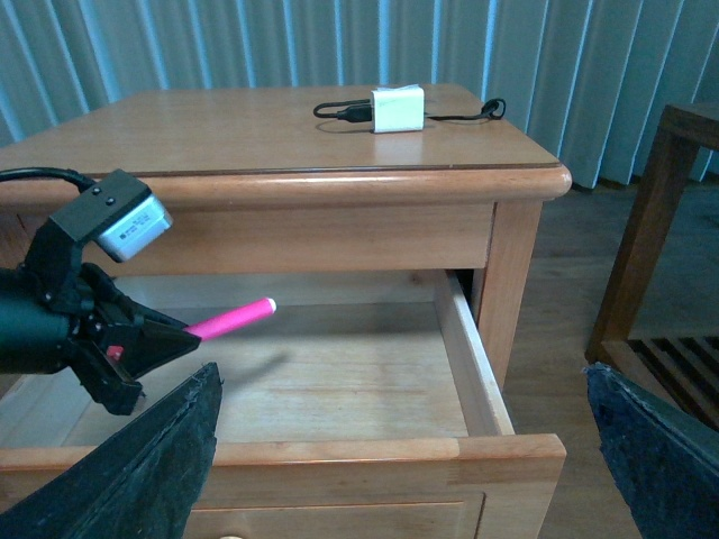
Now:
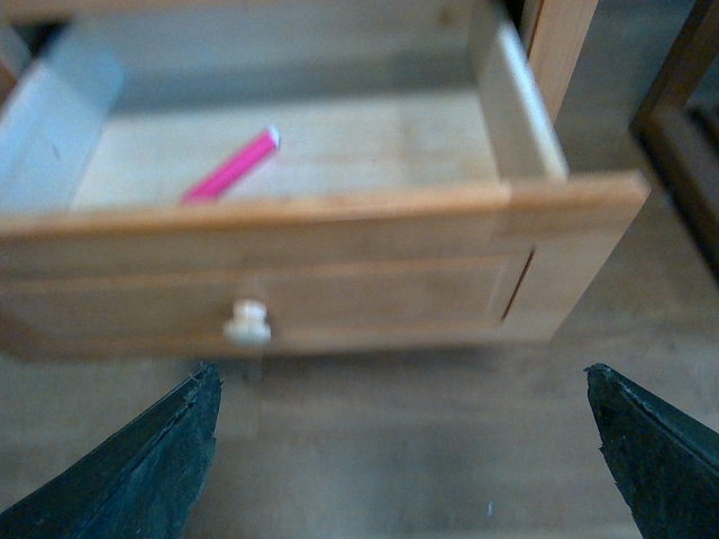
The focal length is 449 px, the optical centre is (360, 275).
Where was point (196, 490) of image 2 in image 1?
on the gripper
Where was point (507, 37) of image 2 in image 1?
[460, 305]
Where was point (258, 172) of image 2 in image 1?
[253, 401]
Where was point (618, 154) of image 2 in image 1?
[579, 378]
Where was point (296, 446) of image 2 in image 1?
out of view
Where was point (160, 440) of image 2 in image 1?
on the gripper
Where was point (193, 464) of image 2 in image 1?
on the gripper
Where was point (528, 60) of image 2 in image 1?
[478, 321]
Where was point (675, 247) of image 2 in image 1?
hidden
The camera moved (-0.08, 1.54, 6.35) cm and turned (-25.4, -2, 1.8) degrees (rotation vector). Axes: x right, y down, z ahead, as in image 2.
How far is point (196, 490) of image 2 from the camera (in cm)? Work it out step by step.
Match in image 1: it moves with the camera, so can't triangulate
Estimated depth ≈ 8.8 cm
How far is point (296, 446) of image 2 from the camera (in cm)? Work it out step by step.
Match in image 1: out of view, so can't triangulate
Estimated depth ≈ 55.4 cm
